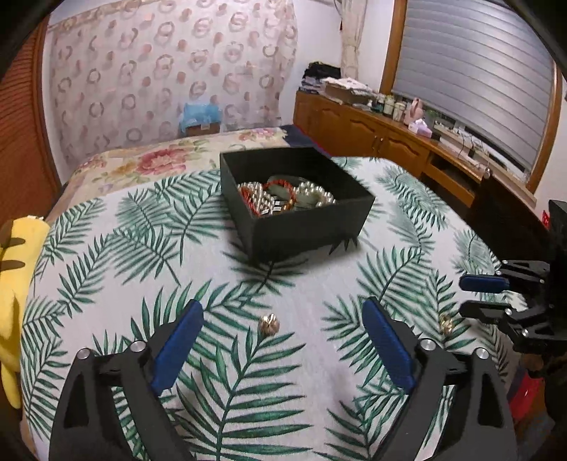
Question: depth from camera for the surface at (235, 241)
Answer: I'd estimate 21.4 centimetres.

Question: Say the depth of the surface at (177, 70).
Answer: Its depth is about 124.7 centimetres.

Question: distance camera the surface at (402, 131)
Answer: Roughly 111.3 centimetres from the viewpoint.

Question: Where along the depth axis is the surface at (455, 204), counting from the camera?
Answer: Roughly 103.6 centimetres from the viewpoint.

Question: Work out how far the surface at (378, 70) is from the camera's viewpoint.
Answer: I'd say 138.7 centimetres.

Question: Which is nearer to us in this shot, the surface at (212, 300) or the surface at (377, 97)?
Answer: Should be the surface at (212, 300).

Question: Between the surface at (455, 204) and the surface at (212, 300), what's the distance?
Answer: roughly 145.6 centimetres

